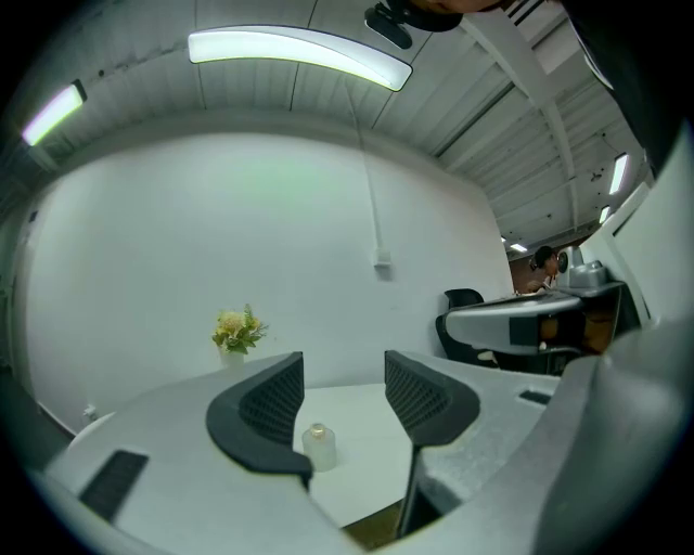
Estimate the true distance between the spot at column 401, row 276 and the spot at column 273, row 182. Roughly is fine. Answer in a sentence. The vector from the spot at column 401, row 276 to the spot at column 273, row 182 has a length of 86 centimetres.
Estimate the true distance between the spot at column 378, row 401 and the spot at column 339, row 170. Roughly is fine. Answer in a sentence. The vector from the spot at column 378, row 401 to the spot at column 339, row 170 has a length of 117 centimetres.
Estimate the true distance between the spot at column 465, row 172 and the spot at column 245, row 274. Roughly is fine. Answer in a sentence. The vector from the spot at column 465, row 172 to the spot at column 245, row 274 has a length of 251 centimetres.
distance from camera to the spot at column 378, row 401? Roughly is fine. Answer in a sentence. Along the camera's viewing axis, the spot at column 378, row 401 is 48 centimetres out.
